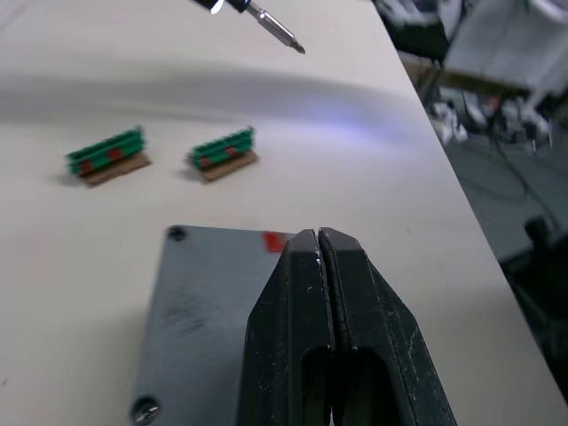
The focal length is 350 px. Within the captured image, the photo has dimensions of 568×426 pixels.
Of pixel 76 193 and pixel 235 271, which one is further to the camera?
pixel 76 193

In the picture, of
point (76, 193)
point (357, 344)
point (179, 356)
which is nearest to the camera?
point (357, 344)

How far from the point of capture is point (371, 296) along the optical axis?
64 mm

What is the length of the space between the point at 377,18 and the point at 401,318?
0.49m

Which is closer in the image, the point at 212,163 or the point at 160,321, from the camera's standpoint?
the point at 160,321

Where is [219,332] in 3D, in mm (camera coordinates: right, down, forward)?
(-20, 36, 107)

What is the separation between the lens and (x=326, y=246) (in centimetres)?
7.9

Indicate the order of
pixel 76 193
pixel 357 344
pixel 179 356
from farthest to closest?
pixel 76 193
pixel 179 356
pixel 357 344

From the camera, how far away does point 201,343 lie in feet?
0.34

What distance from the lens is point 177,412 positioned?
91mm

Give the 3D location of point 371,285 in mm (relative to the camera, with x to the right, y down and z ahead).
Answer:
(16, 14, 67)

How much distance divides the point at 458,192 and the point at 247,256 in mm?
189

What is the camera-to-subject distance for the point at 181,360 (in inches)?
3.93

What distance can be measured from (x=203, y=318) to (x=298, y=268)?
53 millimetres

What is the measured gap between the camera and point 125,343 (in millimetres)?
137

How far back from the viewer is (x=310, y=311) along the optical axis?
0.06 metres

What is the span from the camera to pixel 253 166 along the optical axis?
9.16 inches

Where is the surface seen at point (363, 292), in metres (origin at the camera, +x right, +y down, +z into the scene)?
(0.014, 0.015, 0.065)

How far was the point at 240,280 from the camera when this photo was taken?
120 millimetres

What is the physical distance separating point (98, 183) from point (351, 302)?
0.607ft

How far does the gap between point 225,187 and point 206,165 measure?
0.02 metres

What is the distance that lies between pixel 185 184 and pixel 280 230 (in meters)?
0.07
